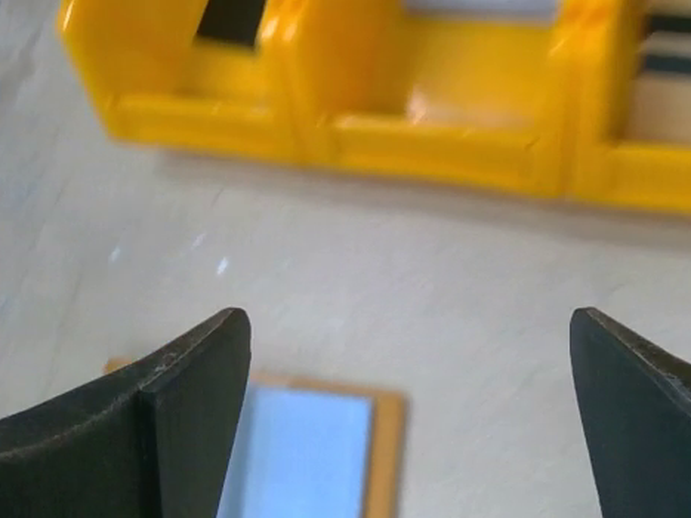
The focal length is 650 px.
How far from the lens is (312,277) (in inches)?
12.98

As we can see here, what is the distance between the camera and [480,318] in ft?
0.965

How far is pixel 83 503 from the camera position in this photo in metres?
0.079

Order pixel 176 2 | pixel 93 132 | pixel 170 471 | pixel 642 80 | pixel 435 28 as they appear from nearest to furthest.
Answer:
pixel 170 471, pixel 642 80, pixel 435 28, pixel 176 2, pixel 93 132

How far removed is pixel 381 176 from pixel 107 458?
254 mm

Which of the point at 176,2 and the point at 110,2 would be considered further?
the point at 176,2

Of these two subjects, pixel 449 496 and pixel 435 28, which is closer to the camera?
pixel 449 496

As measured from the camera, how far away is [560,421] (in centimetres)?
27.3

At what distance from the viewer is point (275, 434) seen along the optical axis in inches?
12.39

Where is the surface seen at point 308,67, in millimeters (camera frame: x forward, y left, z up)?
(274, 15, 81)

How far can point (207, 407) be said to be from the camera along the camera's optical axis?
121 mm

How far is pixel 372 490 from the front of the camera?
0.293m

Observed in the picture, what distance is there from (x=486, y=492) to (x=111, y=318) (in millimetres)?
224

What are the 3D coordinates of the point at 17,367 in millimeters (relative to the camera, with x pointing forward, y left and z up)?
(393, 189, -63)

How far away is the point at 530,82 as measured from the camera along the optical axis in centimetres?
30.0

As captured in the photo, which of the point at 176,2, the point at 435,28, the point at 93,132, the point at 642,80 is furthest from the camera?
the point at 93,132

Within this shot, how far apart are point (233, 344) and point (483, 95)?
0.216 m

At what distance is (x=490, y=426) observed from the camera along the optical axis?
0.285 meters

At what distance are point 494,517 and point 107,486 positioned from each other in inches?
9.13

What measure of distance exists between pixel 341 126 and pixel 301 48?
0.037m

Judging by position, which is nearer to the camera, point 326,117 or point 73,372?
point 326,117

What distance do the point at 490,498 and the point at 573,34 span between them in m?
0.196

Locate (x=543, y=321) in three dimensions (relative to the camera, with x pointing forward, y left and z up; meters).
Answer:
(0.282, -0.090, -0.028)
